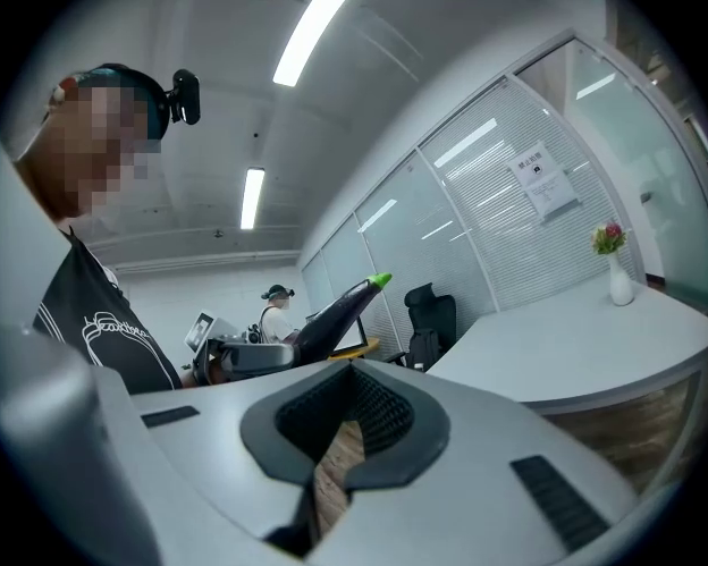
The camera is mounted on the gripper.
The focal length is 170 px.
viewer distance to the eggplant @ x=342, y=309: 7 in
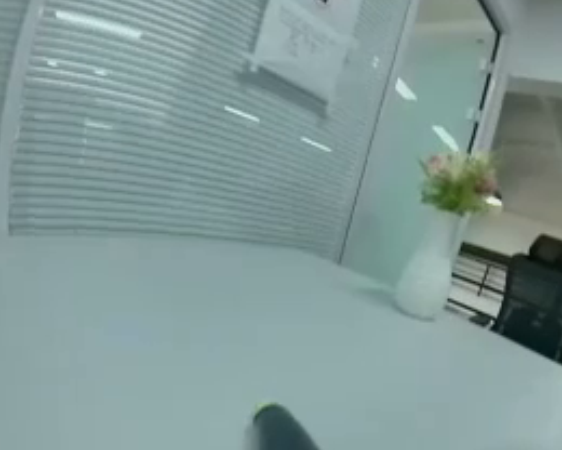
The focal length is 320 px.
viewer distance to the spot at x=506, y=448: 7 in
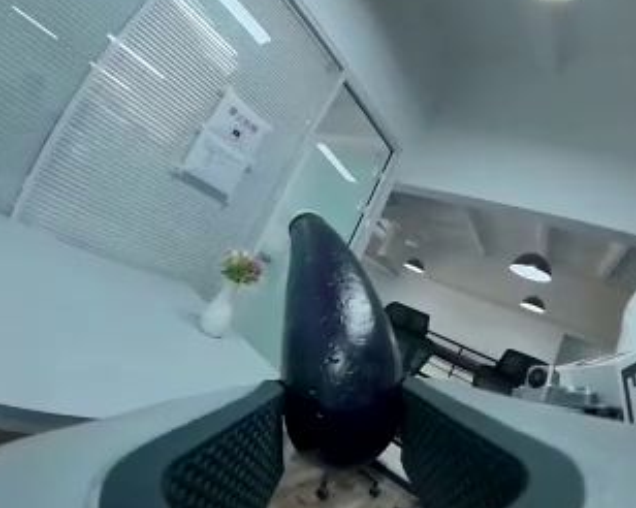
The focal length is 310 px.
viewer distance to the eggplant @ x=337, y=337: 4 in
